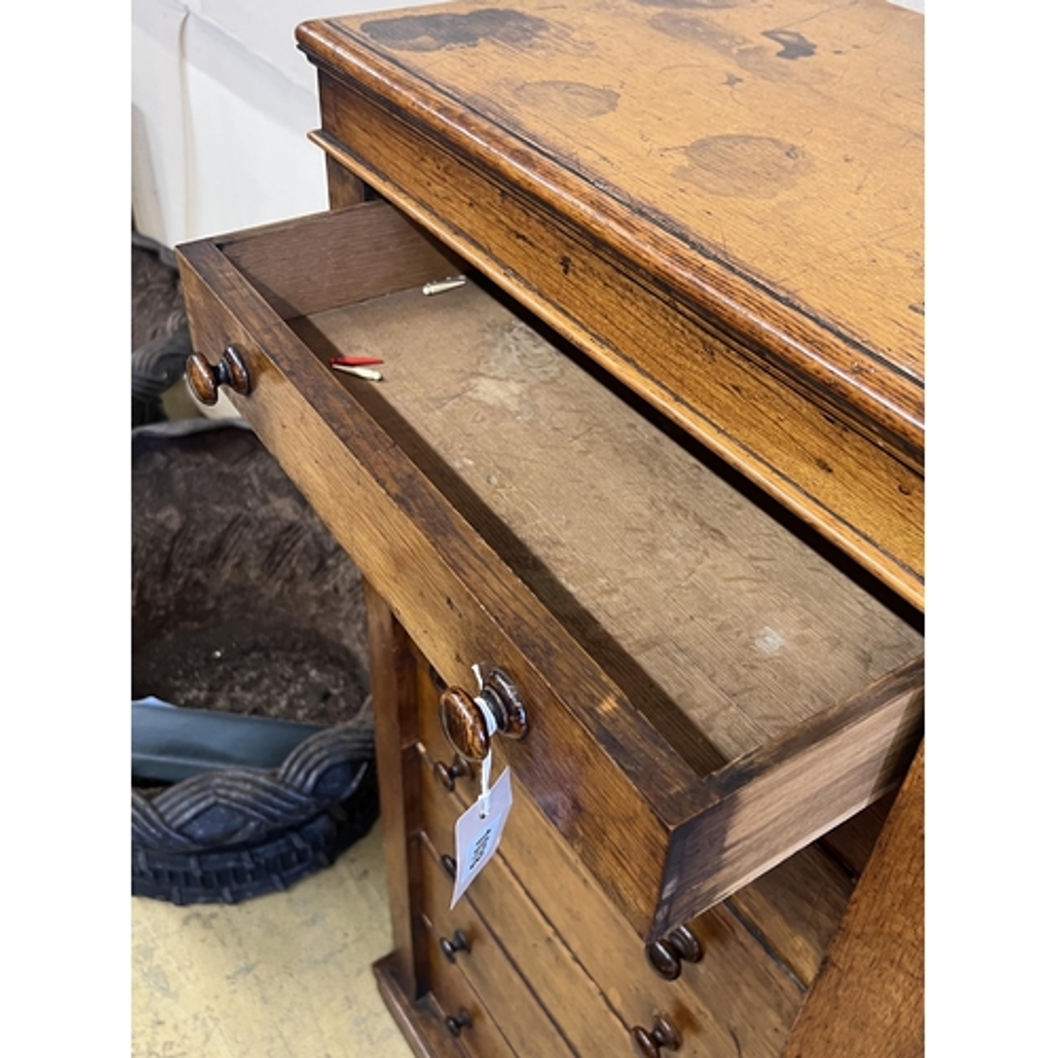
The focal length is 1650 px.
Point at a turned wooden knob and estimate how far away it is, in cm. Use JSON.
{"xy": [475, 720], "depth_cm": 61.5}
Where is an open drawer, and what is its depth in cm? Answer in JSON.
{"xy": [566, 557], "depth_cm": 71.2}
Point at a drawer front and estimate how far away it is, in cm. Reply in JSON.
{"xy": [521, 623], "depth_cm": 60.4}
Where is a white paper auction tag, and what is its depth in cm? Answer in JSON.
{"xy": [479, 832], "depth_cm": 68.4}
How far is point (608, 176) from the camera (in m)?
0.682
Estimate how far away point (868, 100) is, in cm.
75.2
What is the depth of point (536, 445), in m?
0.781
